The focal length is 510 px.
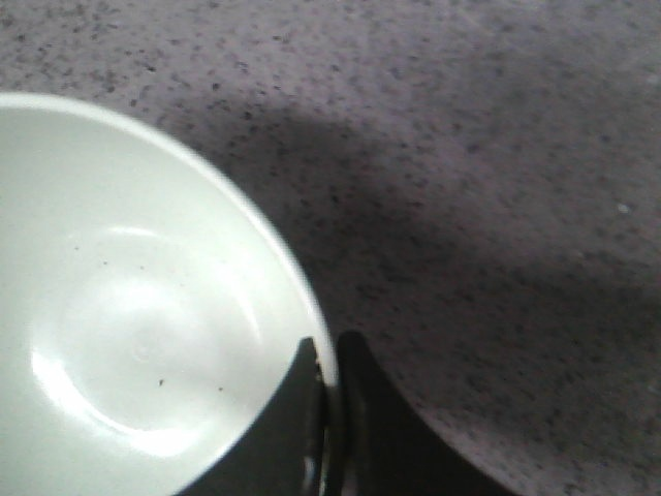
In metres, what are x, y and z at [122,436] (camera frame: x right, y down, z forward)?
(-0.059, 0.058, 0.148)

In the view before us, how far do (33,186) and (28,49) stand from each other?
10.8 centimetres

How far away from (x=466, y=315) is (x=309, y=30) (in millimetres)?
119

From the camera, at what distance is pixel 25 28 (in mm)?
204

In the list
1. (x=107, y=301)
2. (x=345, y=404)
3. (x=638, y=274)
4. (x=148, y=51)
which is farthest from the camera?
(x=148, y=51)

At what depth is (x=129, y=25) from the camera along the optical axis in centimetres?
19.9

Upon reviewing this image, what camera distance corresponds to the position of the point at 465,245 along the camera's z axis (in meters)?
0.181

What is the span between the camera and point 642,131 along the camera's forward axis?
174mm

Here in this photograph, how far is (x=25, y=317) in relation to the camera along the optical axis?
5.68 inches

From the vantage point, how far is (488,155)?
0.181 meters

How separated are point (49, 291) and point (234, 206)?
0.064 meters

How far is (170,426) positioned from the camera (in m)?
0.146

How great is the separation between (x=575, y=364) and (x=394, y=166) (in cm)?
9.3

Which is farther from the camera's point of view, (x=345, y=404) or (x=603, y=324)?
(x=603, y=324)

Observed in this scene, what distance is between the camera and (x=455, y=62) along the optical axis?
0.182 m

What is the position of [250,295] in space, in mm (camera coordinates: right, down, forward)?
(-21, 16, 136)

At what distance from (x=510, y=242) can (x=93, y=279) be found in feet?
0.443

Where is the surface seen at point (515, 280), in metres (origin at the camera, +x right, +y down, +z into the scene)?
(0.066, 0.016, 0.179)

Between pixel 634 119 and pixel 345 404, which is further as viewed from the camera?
pixel 634 119

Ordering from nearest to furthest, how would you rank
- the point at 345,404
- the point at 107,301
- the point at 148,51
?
1. the point at 345,404
2. the point at 107,301
3. the point at 148,51

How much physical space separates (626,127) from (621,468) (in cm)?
11.6

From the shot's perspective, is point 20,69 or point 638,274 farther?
point 20,69

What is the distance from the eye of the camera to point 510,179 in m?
0.179
